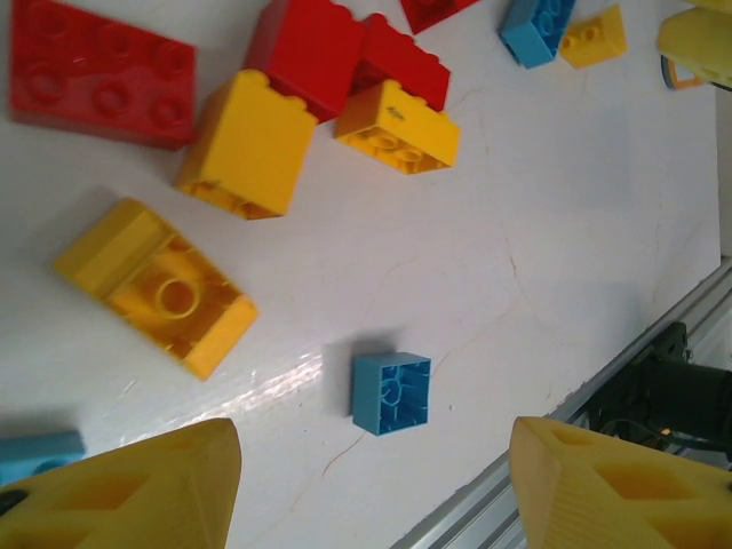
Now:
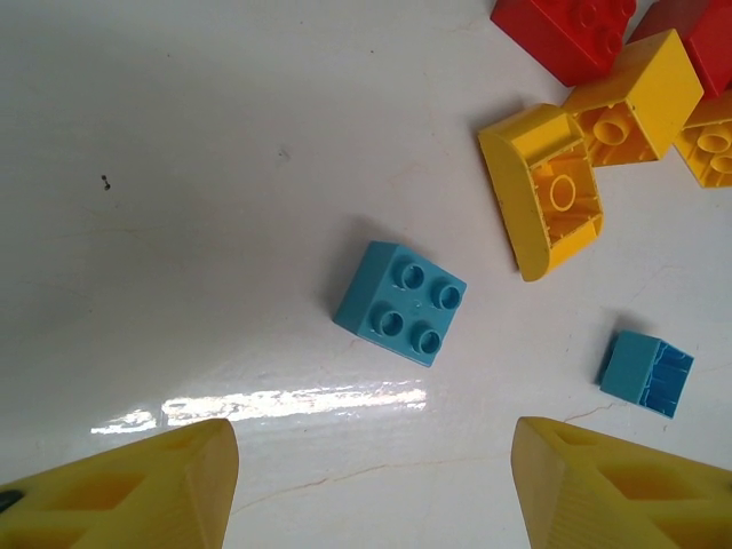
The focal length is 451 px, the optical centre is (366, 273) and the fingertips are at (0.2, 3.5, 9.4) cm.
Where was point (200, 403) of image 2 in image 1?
out of view
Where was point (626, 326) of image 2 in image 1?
[364, 347]
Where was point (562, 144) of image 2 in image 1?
[148, 251]
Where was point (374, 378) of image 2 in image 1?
out of view
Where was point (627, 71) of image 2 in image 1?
[207, 134]
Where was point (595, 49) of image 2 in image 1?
[154, 123]
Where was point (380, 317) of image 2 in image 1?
out of view
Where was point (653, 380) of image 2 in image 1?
[406, 388]
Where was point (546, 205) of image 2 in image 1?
[157, 322]
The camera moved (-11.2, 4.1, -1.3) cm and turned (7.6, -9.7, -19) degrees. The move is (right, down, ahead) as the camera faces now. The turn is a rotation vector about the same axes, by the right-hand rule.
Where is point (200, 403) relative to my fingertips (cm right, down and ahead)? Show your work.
Same point in image 1: out of view, so can't triangulate
Estimated depth ≈ 13.8 cm
Right of the camera = (x - centre x) * depth / focal length = (200 - 366) * 13.8 / 451 = -5.1 cm
Down from the camera = (y - centre y) * depth / focal length = (403 - 273) * 13.8 / 451 = 4.0 cm
From the fingertips = (right, down, depth) - fingertips = (-5.1, 4.0, 13.8) - (0.2, 3.5, 9.4) = (-5.3, 0.5, 4.4) cm
Between the fingers? no
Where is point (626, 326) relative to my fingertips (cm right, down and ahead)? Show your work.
Same point in image 1: (364, 347)
Lens distortion: small
Without the rotation = (364, 347) rotated by (-7.6, 9.7, 19) degrees = (406, 418)
Disparity in x = 406 - 626 = -220 px
Pixels from centre = 406 - 366 = 40 px
Depth = (focal length * move right - pixels from centre * move ahead) / disparity = (451 * (-11.2) - 40 * (-1.3)) / (-220) = (-5051.2 - (-52)) / (-220) = -4999.2 / (-220) = 22.7 cm
Right of the camera = (x - centre x) * depth / focal length = (626 - 366) * 22.7 / 451 = 13.1 cm
Down from the camera = (y - centre y) * depth / focal length = (326 - 273) * 22.7 / 451 = 2.7 cm
From the fingertips = (right, down, depth) - fingertips = (13.1, 2.7, 22.7) - (0.2, 3.5, 9.4) = (12.9, -0.8, 13.3) cm
Between the fingers? no
